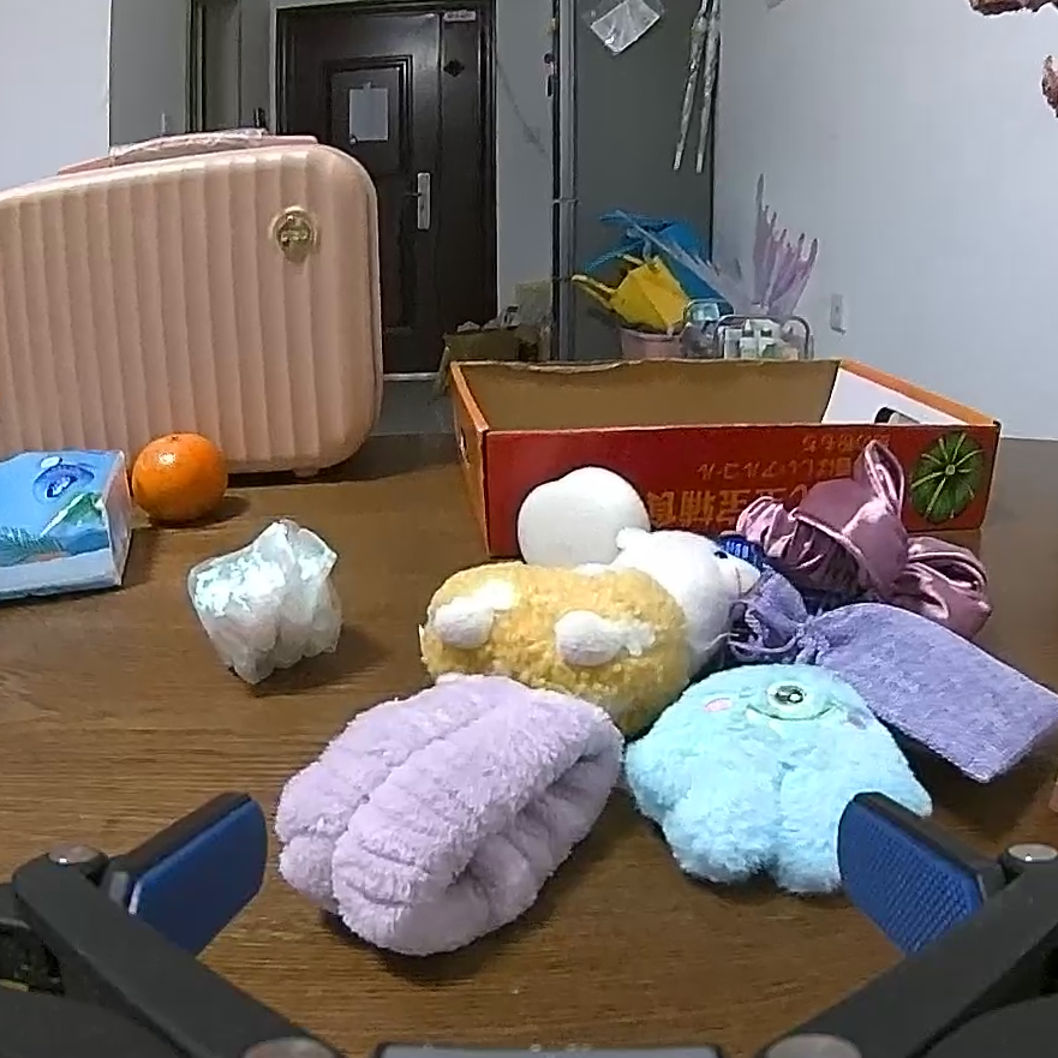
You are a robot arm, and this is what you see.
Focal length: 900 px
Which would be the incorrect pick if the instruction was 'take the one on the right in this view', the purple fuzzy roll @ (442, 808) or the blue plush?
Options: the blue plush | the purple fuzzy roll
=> the purple fuzzy roll
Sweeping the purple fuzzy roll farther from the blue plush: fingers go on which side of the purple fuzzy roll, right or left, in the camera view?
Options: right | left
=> right
